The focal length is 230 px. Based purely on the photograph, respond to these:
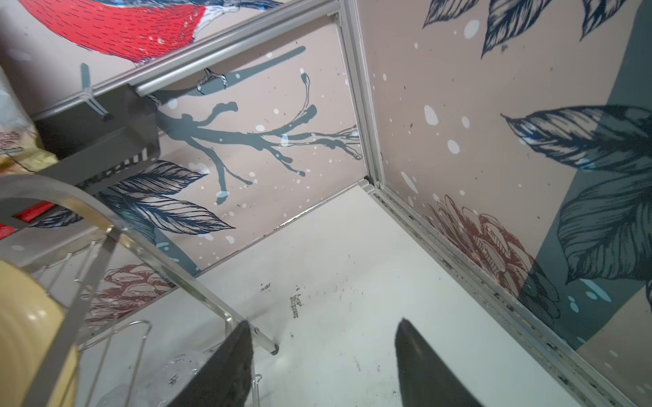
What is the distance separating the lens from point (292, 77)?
501 mm

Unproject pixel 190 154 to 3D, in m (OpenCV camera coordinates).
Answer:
(-0.298, -0.095, 0.508)

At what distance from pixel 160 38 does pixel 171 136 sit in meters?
0.164

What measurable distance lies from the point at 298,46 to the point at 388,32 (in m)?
0.188

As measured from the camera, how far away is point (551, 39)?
200mm

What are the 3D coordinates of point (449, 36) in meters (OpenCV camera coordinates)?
(0.155, -0.191, 0.285)

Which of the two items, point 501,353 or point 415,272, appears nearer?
point 501,353

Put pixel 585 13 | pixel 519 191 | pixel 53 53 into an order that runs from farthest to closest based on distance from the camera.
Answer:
pixel 53 53 → pixel 519 191 → pixel 585 13

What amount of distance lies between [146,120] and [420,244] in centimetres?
56.5

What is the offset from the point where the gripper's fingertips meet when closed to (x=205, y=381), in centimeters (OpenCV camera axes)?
(-3.2, -0.3, -3.1)

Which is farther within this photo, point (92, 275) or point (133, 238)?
point (133, 238)

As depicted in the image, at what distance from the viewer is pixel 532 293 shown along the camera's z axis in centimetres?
36.5

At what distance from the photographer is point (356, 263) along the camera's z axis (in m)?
0.498

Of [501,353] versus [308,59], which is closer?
[501,353]

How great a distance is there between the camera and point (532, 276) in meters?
0.349

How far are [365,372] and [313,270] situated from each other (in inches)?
8.21

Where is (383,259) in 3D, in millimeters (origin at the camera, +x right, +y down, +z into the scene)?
(124, 117, 485)

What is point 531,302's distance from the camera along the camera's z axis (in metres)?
0.376

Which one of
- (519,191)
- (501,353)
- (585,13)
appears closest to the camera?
(585,13)

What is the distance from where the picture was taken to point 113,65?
39.3 centimetres

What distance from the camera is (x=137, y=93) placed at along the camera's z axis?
37.8 centimetres

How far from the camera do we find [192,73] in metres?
0.436

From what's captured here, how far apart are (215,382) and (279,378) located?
404 millimetres

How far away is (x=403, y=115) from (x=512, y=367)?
0.411m

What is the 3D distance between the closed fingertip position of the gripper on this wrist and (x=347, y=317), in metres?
0.367

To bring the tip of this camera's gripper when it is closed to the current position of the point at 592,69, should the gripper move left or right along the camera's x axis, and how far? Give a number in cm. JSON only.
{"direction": "right", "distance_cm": 22.0}

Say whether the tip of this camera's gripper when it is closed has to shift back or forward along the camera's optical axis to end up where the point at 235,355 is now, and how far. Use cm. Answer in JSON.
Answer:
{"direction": "back", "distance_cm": 1.8}
